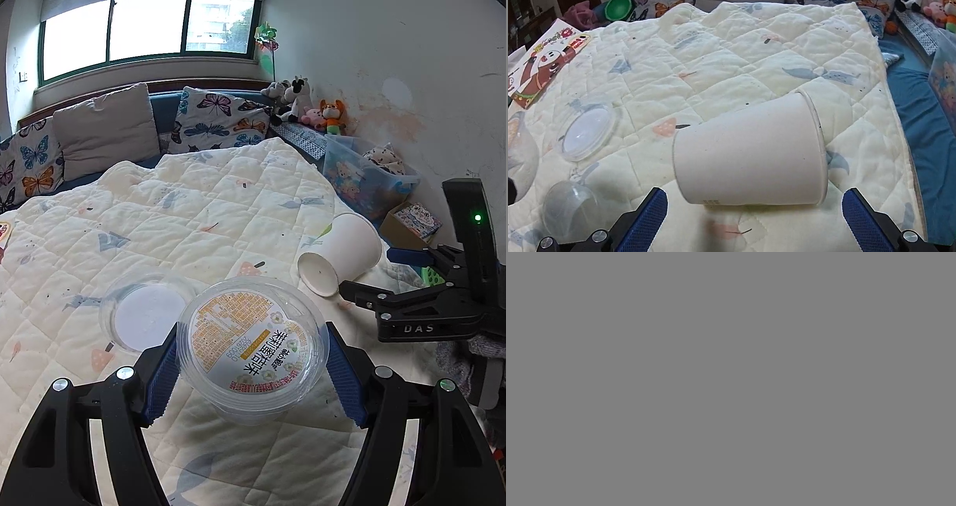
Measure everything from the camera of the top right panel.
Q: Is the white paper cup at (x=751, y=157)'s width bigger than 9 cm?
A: No
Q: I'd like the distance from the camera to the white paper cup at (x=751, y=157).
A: About 114 mm.
